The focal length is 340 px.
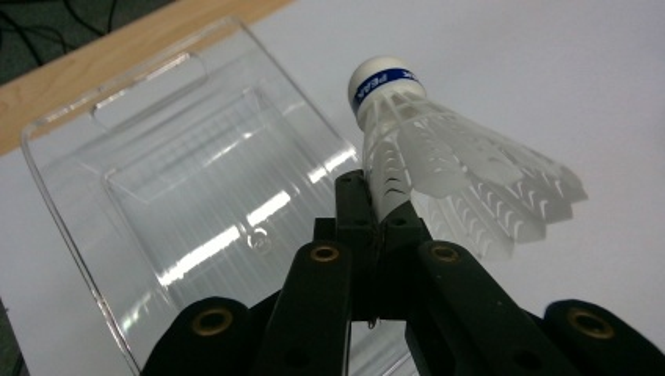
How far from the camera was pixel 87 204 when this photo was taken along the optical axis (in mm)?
268

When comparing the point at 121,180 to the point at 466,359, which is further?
the point at 121,180

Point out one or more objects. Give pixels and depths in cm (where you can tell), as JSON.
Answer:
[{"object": "cork", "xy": [381, 80]}, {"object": "skirt", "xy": [389, 188], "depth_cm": 9.7}]

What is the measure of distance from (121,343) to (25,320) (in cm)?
7.3

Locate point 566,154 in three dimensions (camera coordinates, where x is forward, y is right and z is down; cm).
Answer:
(28.5, 19.8, -2.9)

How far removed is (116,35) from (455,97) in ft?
1.148

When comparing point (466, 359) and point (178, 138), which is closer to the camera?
point (466, 359)

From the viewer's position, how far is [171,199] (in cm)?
26.9

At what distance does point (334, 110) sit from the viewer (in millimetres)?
299

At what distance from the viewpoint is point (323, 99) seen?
30.3 cm

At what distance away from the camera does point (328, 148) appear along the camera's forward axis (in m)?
0.286

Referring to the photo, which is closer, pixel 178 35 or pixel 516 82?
pixel 516 82

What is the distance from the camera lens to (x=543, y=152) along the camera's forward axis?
0.285 metres

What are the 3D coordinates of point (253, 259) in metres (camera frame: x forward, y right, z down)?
(0.254, -0.059, 0.053)

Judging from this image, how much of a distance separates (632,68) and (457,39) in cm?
16.3

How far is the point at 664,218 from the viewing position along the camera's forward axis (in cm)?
26.5

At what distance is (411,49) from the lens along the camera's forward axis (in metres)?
0.323

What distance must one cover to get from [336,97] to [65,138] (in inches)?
9.27
